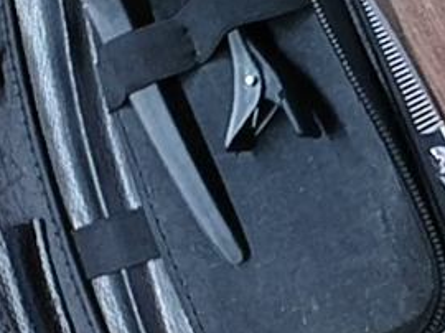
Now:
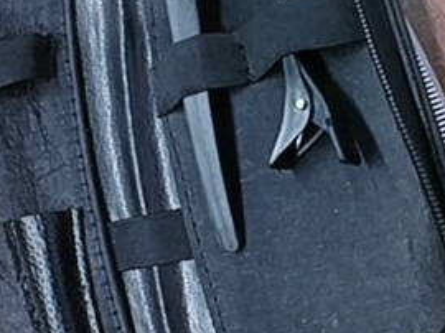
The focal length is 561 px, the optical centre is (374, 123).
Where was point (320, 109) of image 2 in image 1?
[272, 83]
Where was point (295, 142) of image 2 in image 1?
[251, 121]
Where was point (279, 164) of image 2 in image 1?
[236, 146]
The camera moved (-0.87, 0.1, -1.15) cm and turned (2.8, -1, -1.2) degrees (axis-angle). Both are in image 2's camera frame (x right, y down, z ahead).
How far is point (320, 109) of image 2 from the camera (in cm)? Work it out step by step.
Match in image 1: (272, 83)
Lens distortion: small
With the camera's turn undone = (272, 83) rotated by (-2.8, 1, 1.2) degrees = (283, 109)
Parallax in x = 283 - 320 = -37 px
Pixels from centre = 283 - 374 = -91 px
Depth = (focal length · move right - pixels from centre · move ahead) / parallax = (561 · (-0.87) - (-91) · (-1.15)) / (-37) = (-488.07 - 104.65) / (-37) = -592.72 / (-37) = 16.0 cm
